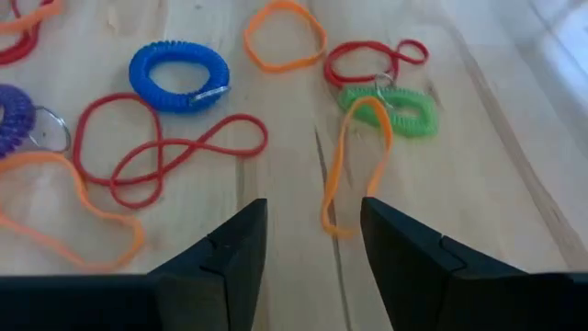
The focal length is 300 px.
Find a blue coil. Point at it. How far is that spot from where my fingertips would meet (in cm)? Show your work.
Where the fingertips would meet: pixel (321, 215), depth ~ 10.9 cm
Blue coil: pixel (160, 51), depth ~ 17.0 cm
Forward = object depth - fingertip depth = 17.0 - 10.9 = 6.1 cm
Right of the fingertips ~ -8.6 cm
Down from the fingertips ~ -8.3 cm
Total distance = sqrt(forward**2 + right**2 + down**2) = sqrt(6.1**2 + (-8.6)**2 + (-8.3)**2) = 13.4 cm
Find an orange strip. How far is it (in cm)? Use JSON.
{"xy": [333, 230], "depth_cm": 14.1}
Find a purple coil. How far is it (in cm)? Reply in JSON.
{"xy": [16, 123], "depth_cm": 13.2}
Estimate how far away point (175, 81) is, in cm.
16.8
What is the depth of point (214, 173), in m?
0.146
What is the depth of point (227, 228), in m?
0.079
